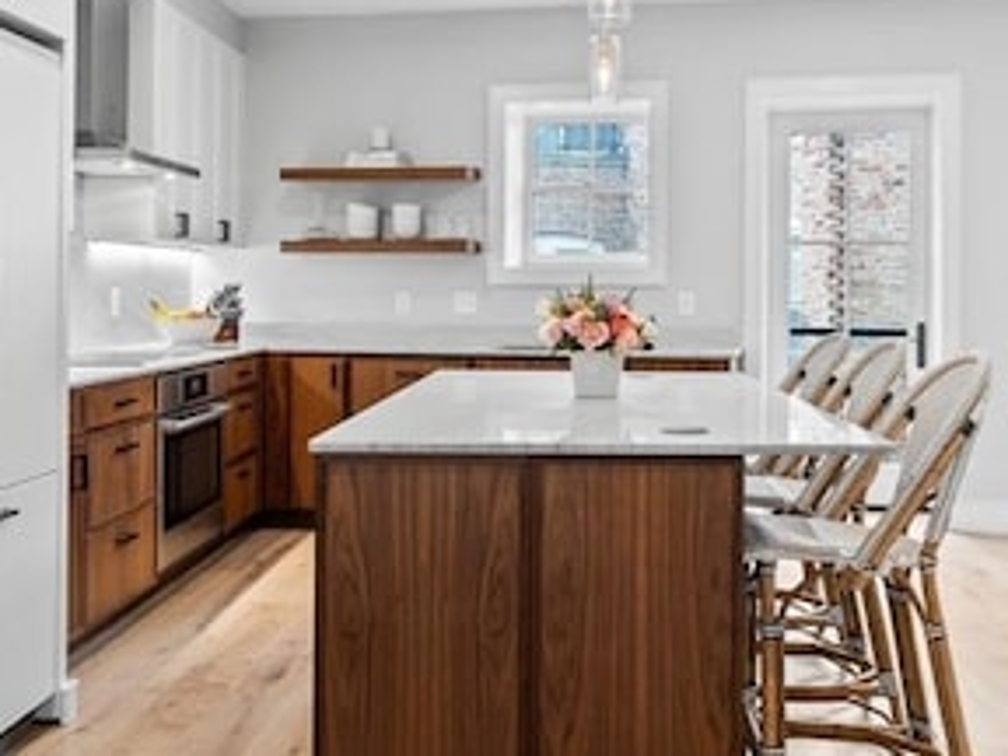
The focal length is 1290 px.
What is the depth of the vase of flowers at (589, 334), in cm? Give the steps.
Edges: (592, 284), (592, 399)
Actual span ≈ 27.9 cm
Span in pixels = 399 - 284 = 115 px
Depth = focal length × actual span / span in pixels = 1290 × 27.9 / 115 = 313.0 cm
